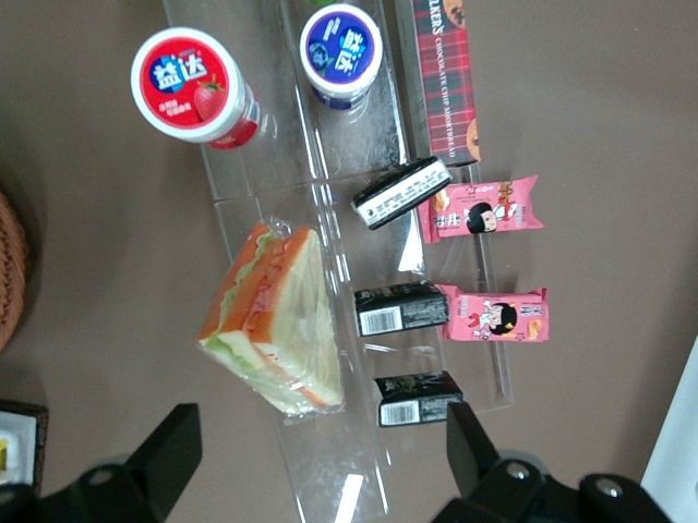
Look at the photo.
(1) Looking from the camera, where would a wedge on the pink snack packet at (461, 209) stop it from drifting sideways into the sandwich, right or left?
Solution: left
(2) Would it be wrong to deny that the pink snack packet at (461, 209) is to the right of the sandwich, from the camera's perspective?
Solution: yes
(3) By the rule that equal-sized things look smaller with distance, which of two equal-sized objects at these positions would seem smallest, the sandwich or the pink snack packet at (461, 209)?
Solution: the pink snack packet
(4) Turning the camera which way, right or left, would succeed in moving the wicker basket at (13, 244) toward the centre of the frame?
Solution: left
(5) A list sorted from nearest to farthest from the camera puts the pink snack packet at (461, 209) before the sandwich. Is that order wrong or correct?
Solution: wrong
